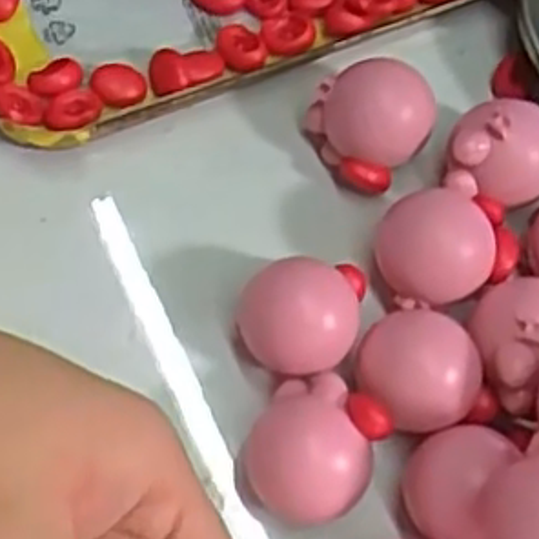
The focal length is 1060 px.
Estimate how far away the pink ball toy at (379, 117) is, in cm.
28.8
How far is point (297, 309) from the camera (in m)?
0.256
